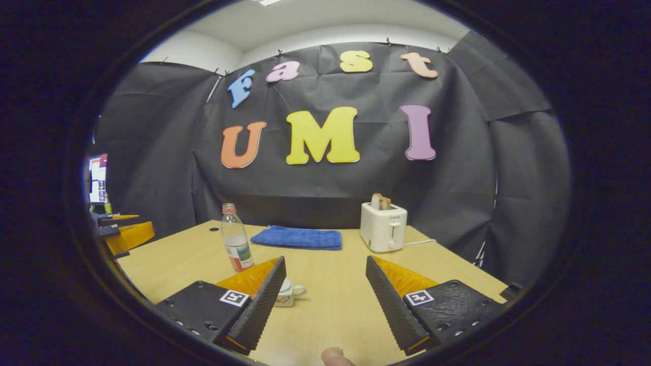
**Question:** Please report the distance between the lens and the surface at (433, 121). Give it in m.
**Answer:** 0.623 m or so.

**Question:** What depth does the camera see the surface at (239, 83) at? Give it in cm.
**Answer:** Its depth is about 84.5 cm.

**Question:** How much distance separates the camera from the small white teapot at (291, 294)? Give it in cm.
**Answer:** 26.2 cm, roughly.

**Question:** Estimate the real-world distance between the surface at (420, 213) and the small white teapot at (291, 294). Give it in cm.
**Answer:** Somewhere around 73.9 cm.

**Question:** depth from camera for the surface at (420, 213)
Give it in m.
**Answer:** Estimated at 0.738 m.

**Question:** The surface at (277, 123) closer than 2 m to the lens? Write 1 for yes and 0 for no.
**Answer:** 1

